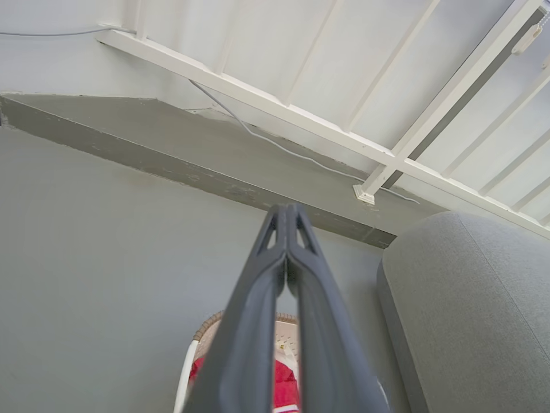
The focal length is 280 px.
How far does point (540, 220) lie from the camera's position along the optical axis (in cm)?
106.8

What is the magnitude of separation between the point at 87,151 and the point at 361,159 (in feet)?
2.948

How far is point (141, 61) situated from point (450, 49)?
0.892 meters

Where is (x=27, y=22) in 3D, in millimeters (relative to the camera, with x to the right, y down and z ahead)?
(-488, -363, 513)

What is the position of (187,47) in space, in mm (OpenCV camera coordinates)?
(-245, -444, 762)

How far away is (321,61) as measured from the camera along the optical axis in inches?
33.55

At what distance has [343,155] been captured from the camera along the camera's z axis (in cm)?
108.5

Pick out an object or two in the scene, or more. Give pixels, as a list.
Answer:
- laundry basket (207,330)

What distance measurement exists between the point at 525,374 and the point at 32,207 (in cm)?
87.4

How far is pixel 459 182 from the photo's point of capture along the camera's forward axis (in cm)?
99.9

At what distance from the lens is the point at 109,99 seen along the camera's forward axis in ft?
2.424

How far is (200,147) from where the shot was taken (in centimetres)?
77.0

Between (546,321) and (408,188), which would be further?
(408,188)

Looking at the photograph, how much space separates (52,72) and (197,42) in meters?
0.369

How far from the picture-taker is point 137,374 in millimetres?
437

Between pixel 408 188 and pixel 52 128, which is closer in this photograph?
pixel 52 128

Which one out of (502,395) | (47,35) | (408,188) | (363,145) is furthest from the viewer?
(408,188)

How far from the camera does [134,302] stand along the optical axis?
1.657 feet
